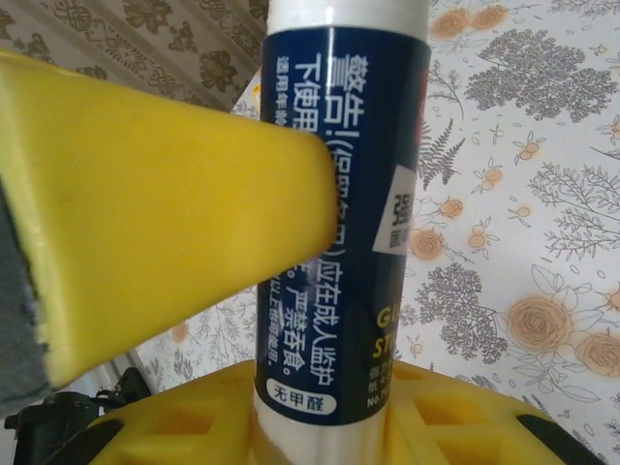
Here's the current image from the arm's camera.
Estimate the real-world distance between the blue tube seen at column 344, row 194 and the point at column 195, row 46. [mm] Close to 641 mm.
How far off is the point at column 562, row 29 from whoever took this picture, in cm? That's 33.9 cm.
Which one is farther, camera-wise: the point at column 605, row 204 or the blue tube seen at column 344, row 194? That's the point at column 605, row 204.
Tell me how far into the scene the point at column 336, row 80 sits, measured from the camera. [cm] It's about 4.6 cm away.
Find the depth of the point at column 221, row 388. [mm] That's 74 mm.
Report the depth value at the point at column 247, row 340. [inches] About 16.3 in from the camera.
